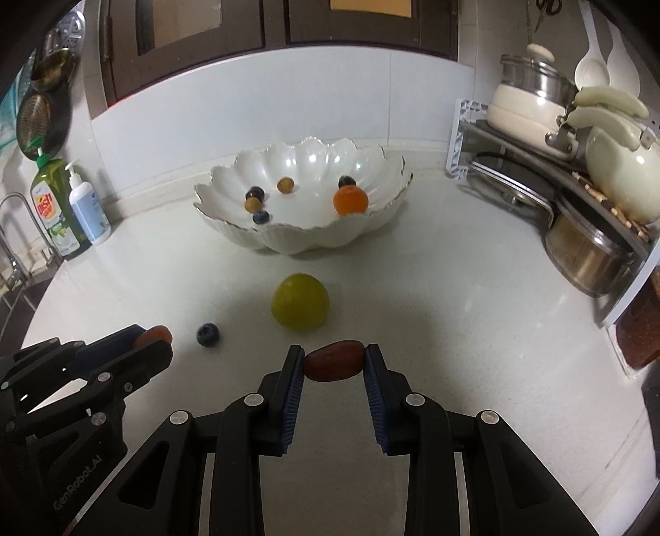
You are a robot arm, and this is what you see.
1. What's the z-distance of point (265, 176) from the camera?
15 inches
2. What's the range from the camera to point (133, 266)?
12 inches
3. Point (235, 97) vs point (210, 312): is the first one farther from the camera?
yep
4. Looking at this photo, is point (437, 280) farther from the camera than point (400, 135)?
nope
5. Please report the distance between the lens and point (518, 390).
7 inches
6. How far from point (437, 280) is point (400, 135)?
13 inches
